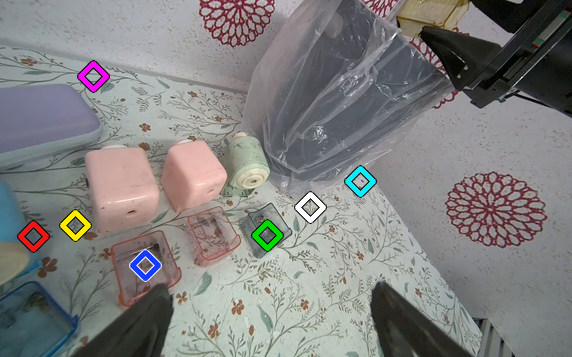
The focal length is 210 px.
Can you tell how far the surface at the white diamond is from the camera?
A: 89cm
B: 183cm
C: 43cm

C: 43cm

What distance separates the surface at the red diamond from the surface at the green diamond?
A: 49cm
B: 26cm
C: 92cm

B: 26cm

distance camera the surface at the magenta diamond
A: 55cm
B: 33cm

B: 33cm

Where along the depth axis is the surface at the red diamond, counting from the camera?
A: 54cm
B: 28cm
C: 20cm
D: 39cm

C: 20cm

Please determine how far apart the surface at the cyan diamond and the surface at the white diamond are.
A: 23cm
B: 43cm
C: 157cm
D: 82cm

A: 23cm

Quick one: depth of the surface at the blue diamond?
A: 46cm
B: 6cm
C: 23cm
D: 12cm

C: 23cm

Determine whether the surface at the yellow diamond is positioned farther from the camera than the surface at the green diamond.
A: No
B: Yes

A: No

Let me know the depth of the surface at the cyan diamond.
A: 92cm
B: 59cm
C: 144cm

B: 59cm

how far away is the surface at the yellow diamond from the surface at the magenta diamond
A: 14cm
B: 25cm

B: 25cm

